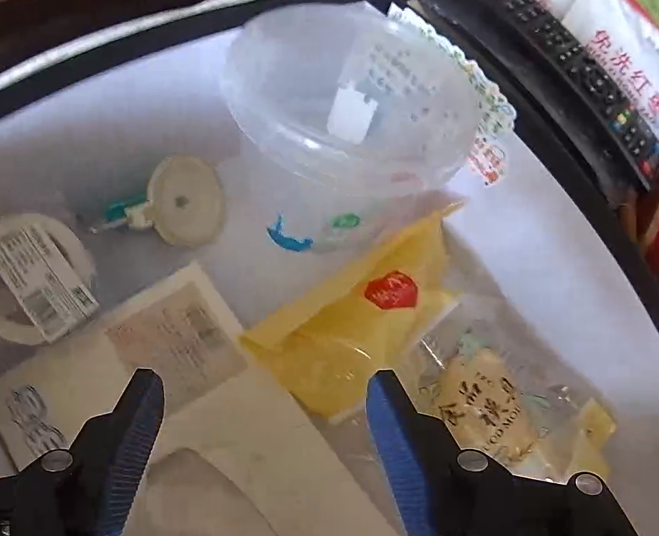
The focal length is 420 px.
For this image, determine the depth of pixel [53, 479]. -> 6.0 cm
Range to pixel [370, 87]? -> 18.5 cm
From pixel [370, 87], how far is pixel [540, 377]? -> 18.9 cm
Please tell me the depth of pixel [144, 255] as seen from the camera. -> 20.9 cm
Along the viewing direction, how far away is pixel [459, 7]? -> 22.1 cm
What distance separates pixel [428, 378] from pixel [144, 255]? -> 16.2 cm
